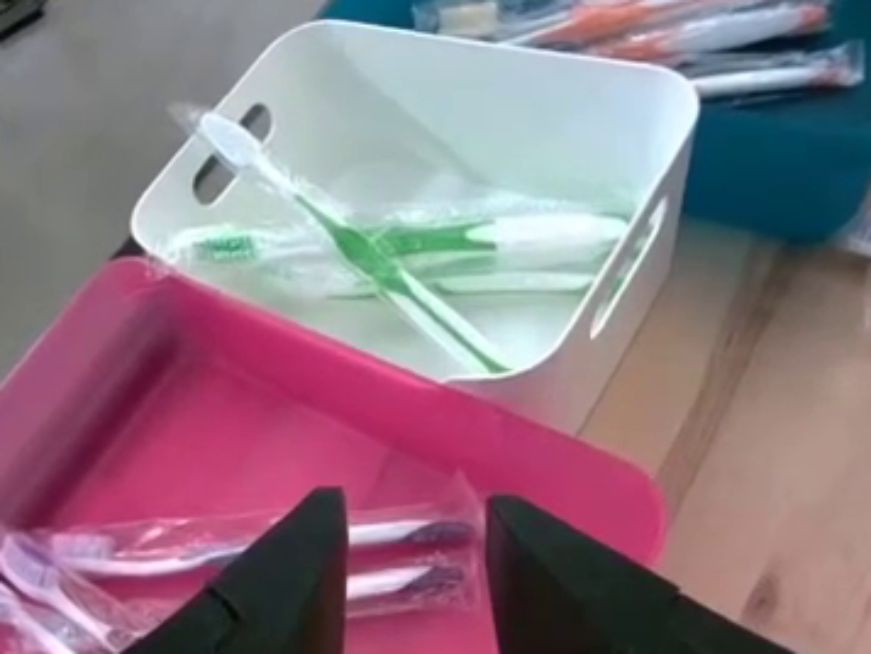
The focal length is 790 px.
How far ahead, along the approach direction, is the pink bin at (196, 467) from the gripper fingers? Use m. approx. 0.224 m
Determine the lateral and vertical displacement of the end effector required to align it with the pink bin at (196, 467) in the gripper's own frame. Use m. left by 0.077 m, down by 0.100 m
